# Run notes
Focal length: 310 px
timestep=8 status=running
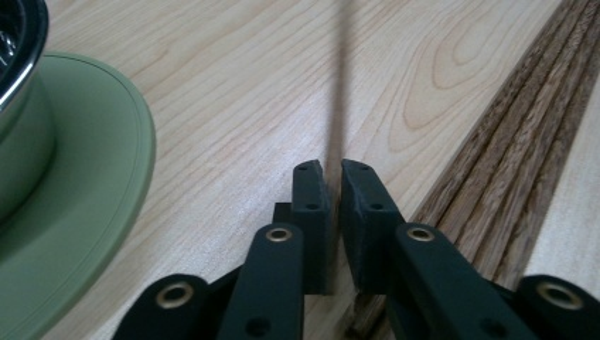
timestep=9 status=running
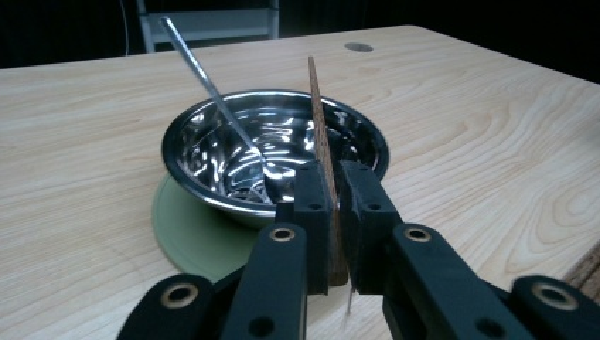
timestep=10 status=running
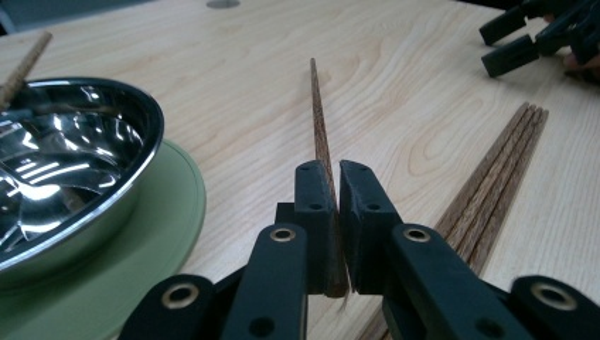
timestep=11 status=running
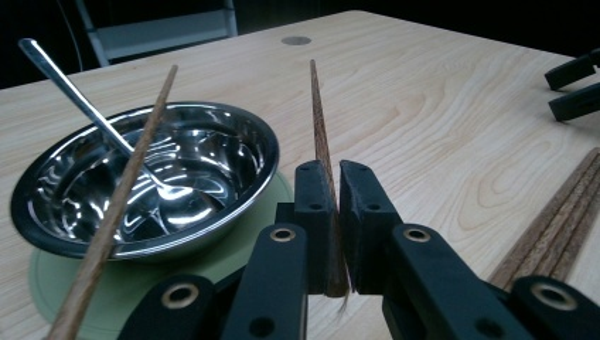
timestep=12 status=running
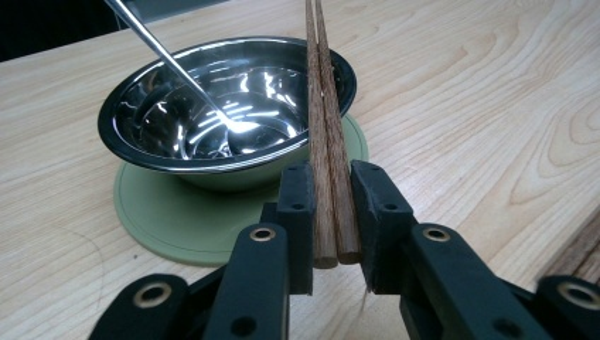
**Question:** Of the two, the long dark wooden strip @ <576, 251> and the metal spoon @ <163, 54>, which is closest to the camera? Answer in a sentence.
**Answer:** The long dark wooden strip sits closer.

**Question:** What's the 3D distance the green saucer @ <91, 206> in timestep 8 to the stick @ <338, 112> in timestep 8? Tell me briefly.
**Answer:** Approximately 0.105 meters.

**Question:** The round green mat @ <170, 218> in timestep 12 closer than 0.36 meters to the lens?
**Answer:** yes

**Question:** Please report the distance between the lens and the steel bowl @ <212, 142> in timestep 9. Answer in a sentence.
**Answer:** Its depth is about 0.212 meters.

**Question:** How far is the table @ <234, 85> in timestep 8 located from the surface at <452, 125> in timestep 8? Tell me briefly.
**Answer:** Best guess: 0.101 meters.

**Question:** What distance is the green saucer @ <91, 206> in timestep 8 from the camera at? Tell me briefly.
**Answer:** Around 0.112 meters.

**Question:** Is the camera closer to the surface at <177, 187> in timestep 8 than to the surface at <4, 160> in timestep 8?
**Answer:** no

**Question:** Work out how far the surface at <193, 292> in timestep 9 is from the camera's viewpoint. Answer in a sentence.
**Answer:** The camera is 0.058 meters from the surface at <193, 292> in timestep 9.

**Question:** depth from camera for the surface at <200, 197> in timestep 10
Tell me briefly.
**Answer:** Somewhere near 0.178 meters.

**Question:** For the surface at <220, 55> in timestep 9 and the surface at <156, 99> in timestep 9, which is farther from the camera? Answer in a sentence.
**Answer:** The surface at <220, 55> in timestep 9 sits farther back.

